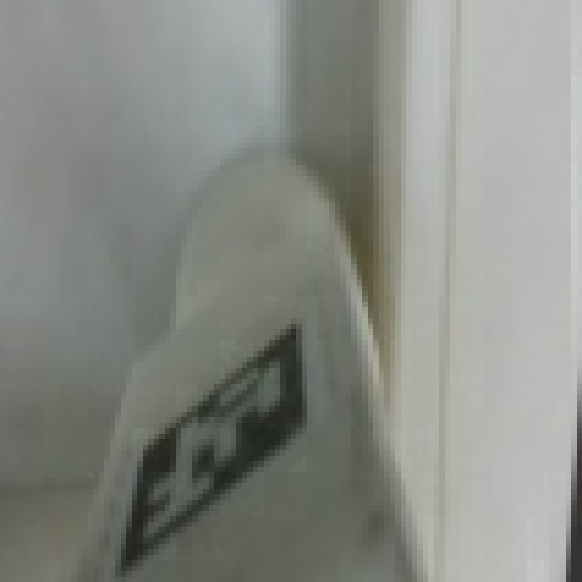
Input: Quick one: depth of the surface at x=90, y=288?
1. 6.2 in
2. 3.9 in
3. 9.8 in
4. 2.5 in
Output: 1
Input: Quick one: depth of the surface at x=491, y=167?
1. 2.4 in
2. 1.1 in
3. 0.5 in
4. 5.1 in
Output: 4
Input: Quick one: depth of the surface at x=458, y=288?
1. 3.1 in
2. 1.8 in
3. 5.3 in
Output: 3
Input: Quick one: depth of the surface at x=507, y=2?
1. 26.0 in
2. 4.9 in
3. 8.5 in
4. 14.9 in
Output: 2
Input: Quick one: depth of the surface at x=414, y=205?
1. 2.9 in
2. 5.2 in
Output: 2
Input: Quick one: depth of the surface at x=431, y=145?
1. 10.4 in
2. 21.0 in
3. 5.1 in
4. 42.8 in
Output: 3
